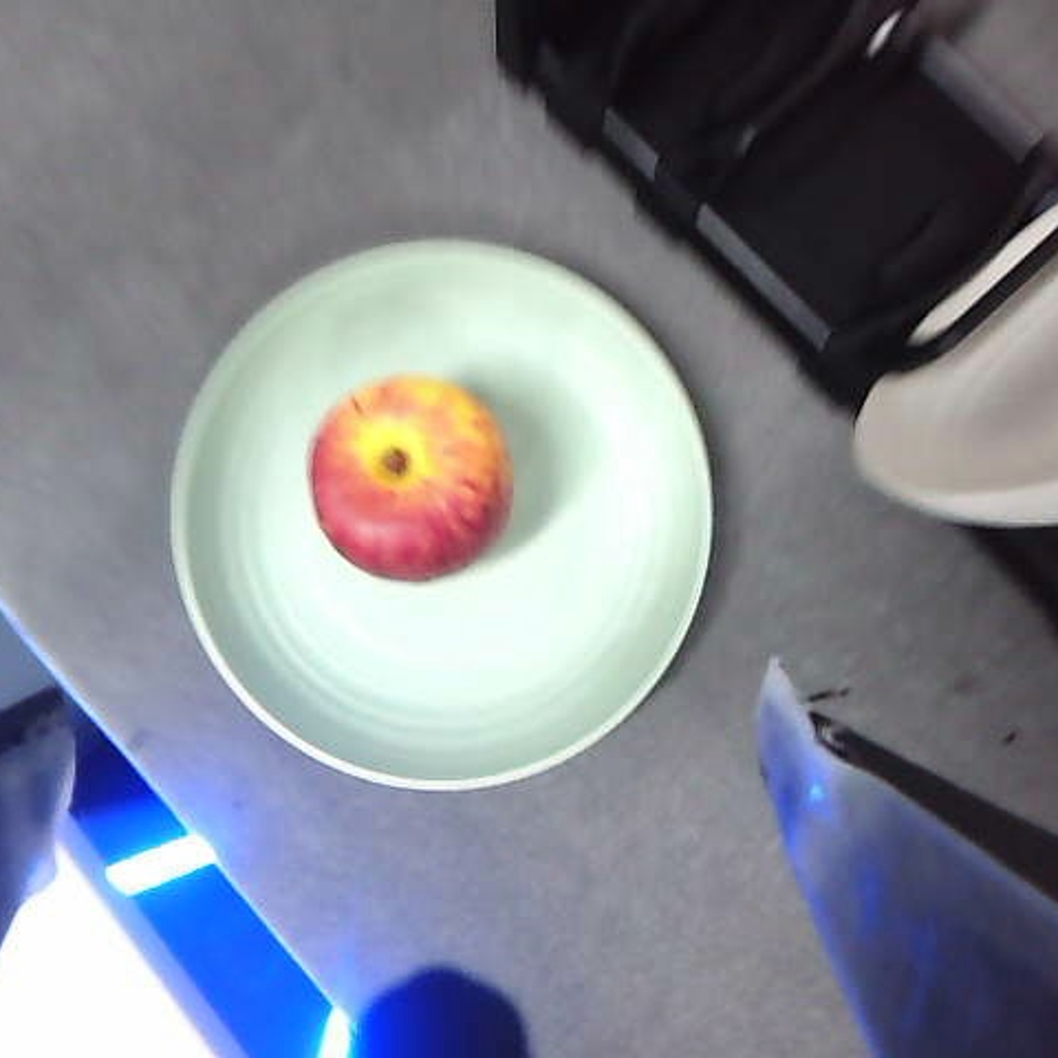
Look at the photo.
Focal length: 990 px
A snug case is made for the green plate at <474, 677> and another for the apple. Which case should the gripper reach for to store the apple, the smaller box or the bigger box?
The smaller box
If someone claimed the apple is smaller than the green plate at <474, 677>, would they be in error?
No
